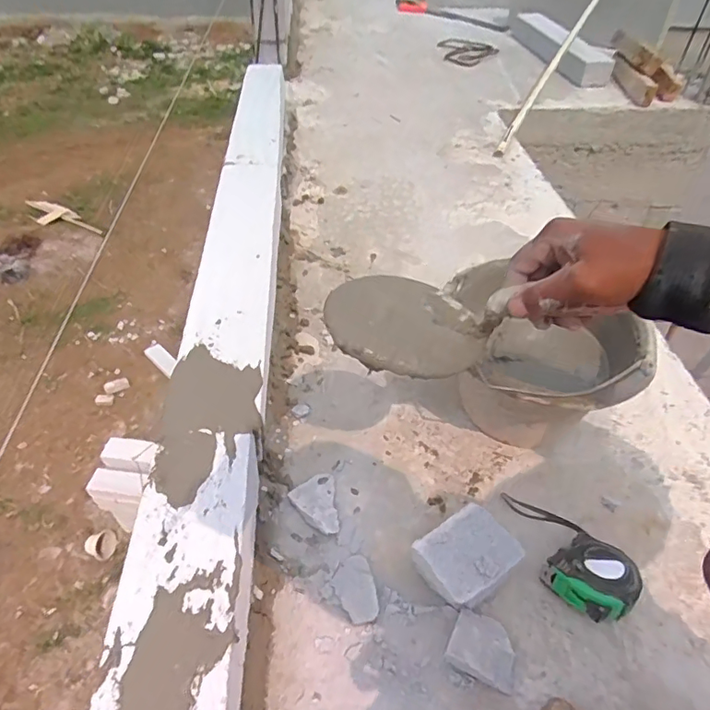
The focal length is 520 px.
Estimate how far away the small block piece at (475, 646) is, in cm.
50.7
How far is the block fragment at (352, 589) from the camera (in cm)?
54.4
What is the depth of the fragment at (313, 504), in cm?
61.0
